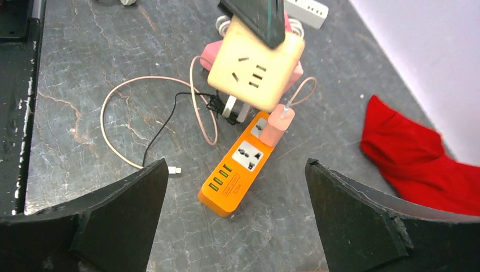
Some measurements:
1. From the camera's point of view, which way should the gripper move to get away from the pink plug at (x=282, y=115), left or right?
Left
2. If y grows downward from the top of the photo, does the pink plug at (x=282, y=115) have a smaller y than the orange socket strip at (x=225, y=186)?
Yes
